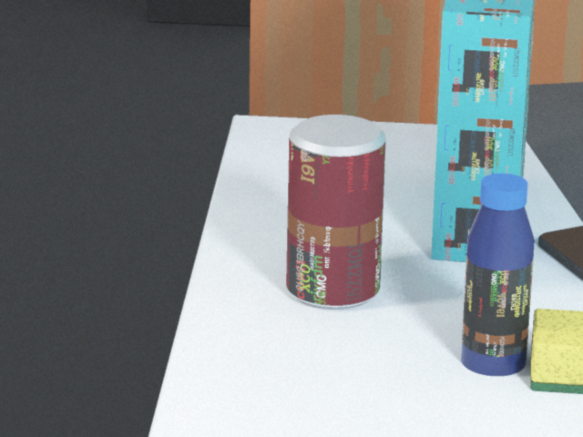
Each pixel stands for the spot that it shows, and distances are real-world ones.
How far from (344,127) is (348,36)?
23.27 inches

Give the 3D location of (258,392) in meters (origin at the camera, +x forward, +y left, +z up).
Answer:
(1.530, 0.021, -0.113)

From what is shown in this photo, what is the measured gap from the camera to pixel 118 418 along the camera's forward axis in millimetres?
2964

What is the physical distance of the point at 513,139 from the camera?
1.668 meters

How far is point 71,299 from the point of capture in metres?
3.261

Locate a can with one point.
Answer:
(335, 211)

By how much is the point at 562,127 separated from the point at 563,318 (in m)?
0.418

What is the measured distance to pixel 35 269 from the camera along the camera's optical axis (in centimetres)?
334.8

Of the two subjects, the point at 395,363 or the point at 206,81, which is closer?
the point at 395,363

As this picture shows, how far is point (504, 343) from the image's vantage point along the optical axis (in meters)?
1.546

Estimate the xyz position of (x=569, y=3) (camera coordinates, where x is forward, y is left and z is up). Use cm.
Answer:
(217.3, -25.5, 19.7)

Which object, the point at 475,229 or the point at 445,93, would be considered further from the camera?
the point at 445,93

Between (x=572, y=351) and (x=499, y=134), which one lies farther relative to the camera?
(x=499, y=134)

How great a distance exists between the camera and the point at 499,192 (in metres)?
1.509

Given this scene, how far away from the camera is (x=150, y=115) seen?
387.9 cm

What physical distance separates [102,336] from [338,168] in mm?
1610

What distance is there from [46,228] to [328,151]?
6.314ft

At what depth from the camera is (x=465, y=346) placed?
156.0 cm
